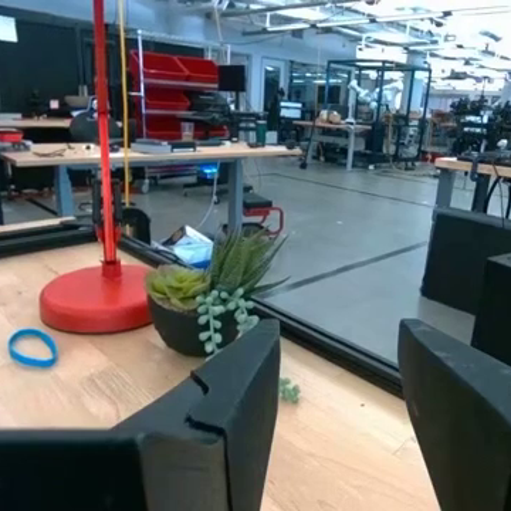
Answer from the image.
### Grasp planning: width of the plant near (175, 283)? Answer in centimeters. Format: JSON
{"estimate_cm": 5.9}

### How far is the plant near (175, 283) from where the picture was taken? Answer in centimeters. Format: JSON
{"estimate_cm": 43.3}

